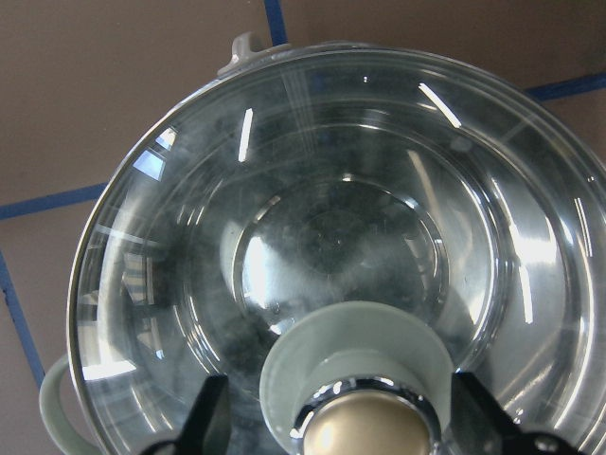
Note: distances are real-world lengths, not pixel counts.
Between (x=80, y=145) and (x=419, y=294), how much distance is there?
0.818ft

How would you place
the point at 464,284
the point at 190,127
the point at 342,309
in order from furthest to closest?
the point at 464,284 > the point at 190,127 > the point at 342,309

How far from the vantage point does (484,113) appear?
17.4cm

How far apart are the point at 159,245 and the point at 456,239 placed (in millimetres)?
166

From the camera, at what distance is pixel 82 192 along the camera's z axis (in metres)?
0.307

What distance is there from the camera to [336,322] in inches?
5.72

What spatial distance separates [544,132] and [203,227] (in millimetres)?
168

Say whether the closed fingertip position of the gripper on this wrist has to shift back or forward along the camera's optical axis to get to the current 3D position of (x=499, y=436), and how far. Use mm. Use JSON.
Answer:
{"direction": "back", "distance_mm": 48}

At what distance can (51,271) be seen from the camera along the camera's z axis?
1.052 ft

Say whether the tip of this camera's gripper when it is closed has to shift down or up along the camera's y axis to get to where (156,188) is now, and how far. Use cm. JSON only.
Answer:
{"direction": "up", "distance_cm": 7.5}

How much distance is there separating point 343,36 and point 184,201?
0.510 ft

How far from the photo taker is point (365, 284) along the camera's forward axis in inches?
11.03

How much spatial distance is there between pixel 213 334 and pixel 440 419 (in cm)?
15.0

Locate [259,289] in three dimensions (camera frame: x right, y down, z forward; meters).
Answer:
(-0.031, 0.041, 0.277)

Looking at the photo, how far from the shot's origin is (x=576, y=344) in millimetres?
195

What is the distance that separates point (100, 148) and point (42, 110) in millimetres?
46

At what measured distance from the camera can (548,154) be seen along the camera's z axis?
0.173m

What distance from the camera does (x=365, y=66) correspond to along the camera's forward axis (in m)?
0.166

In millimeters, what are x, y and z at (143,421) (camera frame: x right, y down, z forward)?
(-78, 93, 205)

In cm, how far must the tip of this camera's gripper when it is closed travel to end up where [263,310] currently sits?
12.5

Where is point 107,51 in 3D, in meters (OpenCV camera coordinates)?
(-0.132, -0.114, 0.287)

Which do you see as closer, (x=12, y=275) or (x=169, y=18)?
(x=169, y=18)

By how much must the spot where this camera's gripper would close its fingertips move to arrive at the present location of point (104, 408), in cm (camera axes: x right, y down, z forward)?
(-10.2, 2.2, 3.6)

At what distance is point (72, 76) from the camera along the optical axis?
291mm

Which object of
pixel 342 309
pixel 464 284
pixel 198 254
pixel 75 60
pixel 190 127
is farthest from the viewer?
pixel 75 60

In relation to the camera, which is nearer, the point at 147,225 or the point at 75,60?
the point at 147,225
